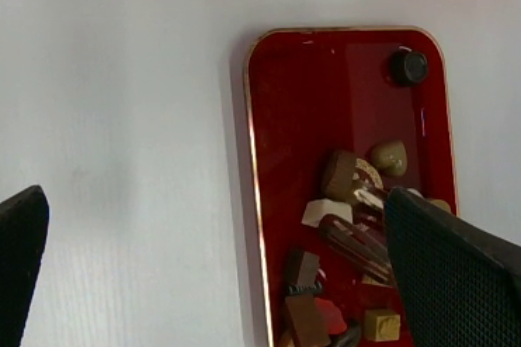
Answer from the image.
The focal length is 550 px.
<question>Which border of the image, left or right, is nearer to the brown block at <381, 322>?</question>
<answer>right</answer>
<question>Is the brown block at <381, 322> more or less of a hazard to an arm working on the right side of the view than to one on the left?</question>
<answer>more</answer>
